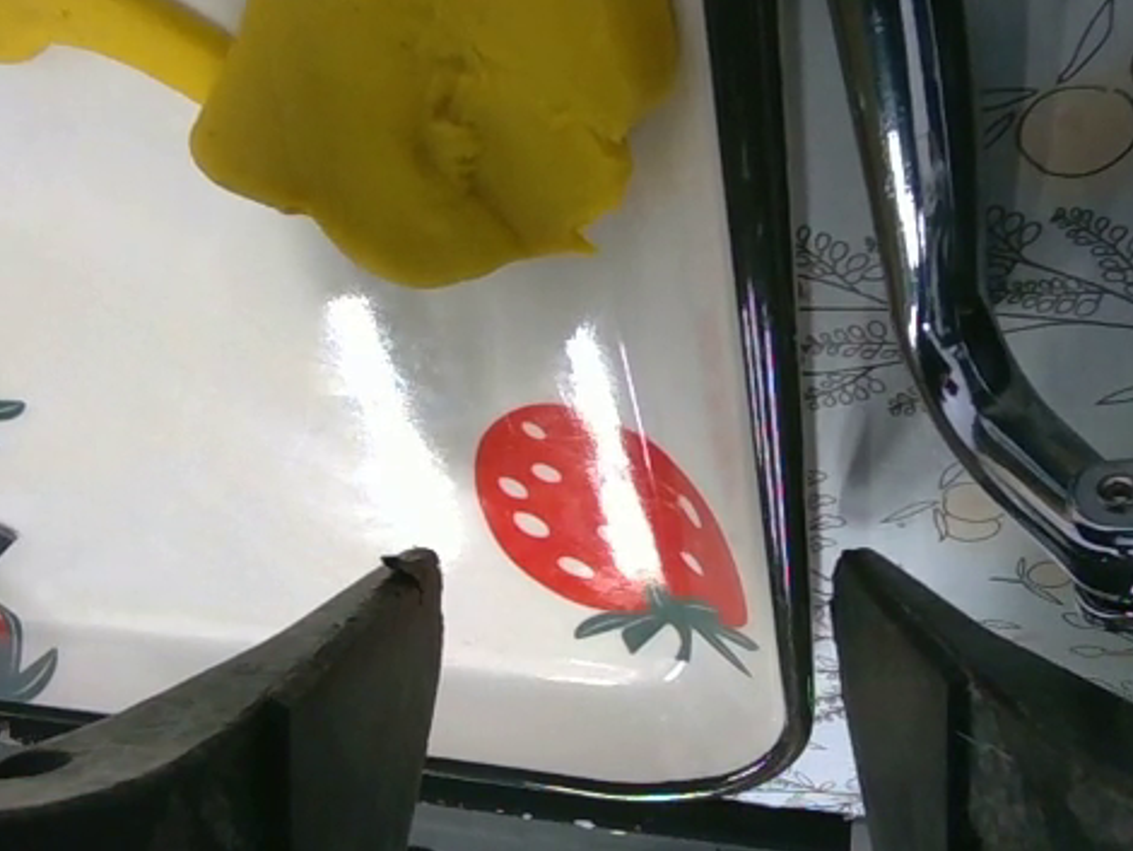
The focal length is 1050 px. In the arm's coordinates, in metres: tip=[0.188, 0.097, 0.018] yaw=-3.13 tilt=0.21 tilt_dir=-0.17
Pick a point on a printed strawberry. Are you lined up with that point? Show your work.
Printed strawberry: at (599, 514)
Going straight down, the gripper lands at: (652, 505)
Offset right in the picture: about -0.008 m
Offset up in the picture: about -0.005 m
Picture right, in the arm's axes = (cos(yaw), sin(yaw)) = (cos(-3.13), sin(-3.13)) = (-1.000, -0.012)
Picture up, in the arm's axes = (-sin(yaw), cos(yaw)) = (0.012, -1.000)
Move = offset right * picture right + offset up * picture up = -0.008 * (-1.000, -0.012) + (-0.005) * (0.012, -1.000) = (0.008, 0.005) m
Target = tip + move = (0.188, 0.097) + (0.008, 0.005) = (0.196, 0.102) m
Length of the move = sqrt(0.008^2 + 0.005^2) = 0.009 m
Lined up (within 0.02 m)? 0.009 < 0.02, so yes
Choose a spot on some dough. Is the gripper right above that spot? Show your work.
Dough: at (449, 59)
Going straight down, the gripper lands at: (652, 505)
Offset right in the picture: about -0.018 m
Offset up in the picture: about 0.074 m
Picture right, in the arm's axes = (cos(yaw), sin(yaw)) = (cos(-3.13), sin(-3.13)) = (-1.000, -0.012)
Picture up, in the arm's axes = (-sin(yaw), cos(yaw)) = (0.012, -1.000)
Move = offset right * picture right + offset up * picture up = -0.018 * (-1.000, -0.012) + 0.074 * (0.012, -1.000) = (0.019, -0.074) m
Target = tip + move = (0.188, 0.097) + (0.019, -0.074) = (0.207, 0.023) m
Length of the move = sqrt(0.019^2 + (-0.074)^2) = 0.076 m
Lined up (within 0.02 m)? 0.076 >= 0.02, so no
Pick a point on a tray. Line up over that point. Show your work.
Tray: at (208, 408)
Going straight down, the gripper lands at: (652, 505)
Offset right in the picture: about -0.071 m
Offset up in the picture: about 0.007 m
Picture right, in the arm's axes = (cos(yaw), sin(yaw)) = (cos(-3.13), sin(-3.13)) = (-1.000, -0.012)
Picture up, in the arm's axes = (-sin(yaw), cos(yaw)) = (0.012, -1.000)
Move = offset right * picture right + offset up * picture up = -0.071 * (-1.000, -0.012) + 0.007 * (0.012, -1.000) = (0.071, -0.006) m
Target = tip + move = (0.188, 0.097) + (0.071, -0.006) = (0.259, 0.091) m
Length of the move = sqrt(0.071^2 + (-0.006)^2) = 0.071 m
Lined up before the move (within 0.02 m)? 0.071 >= 0.02, so no
